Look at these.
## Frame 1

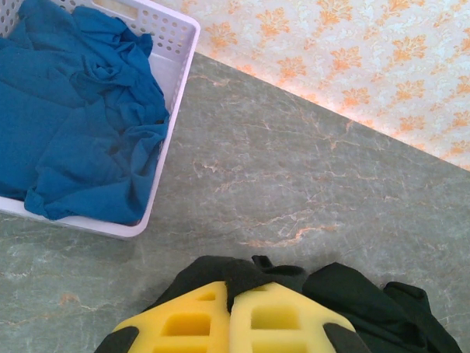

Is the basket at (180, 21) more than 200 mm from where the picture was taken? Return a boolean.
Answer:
true
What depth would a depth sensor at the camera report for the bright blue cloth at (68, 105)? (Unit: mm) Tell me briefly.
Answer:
The depth is 368 mm.
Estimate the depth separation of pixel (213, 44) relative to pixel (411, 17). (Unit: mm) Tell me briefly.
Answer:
It's 91 mm deeper.
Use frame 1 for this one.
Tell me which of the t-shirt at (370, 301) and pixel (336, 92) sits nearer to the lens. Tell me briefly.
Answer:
That's the t-shirt at (370, 301).
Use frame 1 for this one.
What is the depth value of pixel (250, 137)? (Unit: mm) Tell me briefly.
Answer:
It's 510 mm away.
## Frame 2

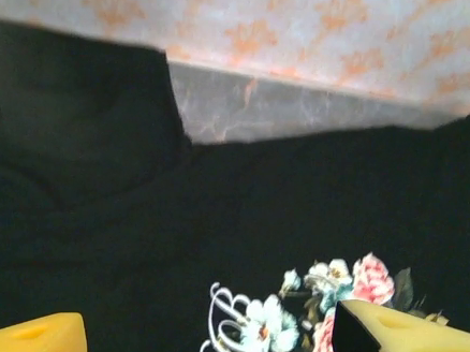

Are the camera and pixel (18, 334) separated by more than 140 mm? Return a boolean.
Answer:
false
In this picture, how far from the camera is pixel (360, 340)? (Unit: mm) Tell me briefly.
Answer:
81 mm, roughly.
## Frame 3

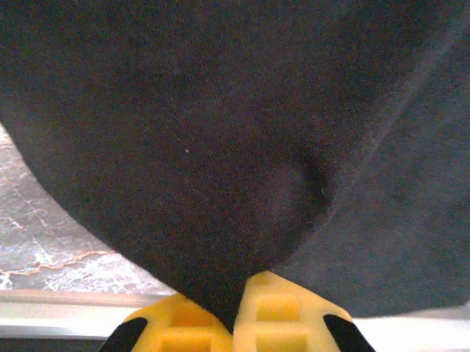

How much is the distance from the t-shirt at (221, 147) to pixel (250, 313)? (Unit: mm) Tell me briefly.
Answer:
Around 47 mm.
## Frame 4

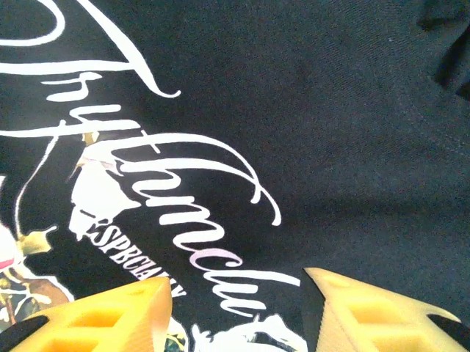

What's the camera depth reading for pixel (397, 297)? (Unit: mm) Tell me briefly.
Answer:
It's about 70 mm away.
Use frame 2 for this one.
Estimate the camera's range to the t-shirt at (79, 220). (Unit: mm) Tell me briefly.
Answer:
Looks like 349 mm.
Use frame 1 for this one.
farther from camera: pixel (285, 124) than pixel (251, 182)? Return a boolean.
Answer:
true
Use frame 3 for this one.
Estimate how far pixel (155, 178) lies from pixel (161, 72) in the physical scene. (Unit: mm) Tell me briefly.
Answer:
That's roughly 31 mm.
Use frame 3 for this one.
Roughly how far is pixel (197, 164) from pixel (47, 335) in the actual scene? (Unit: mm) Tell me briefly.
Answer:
Straight line: 106 mm.
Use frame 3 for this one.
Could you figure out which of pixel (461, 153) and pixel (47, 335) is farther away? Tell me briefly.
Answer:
I think pixel (47, 335).
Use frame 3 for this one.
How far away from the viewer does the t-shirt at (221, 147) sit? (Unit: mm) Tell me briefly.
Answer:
Around 89 mm.
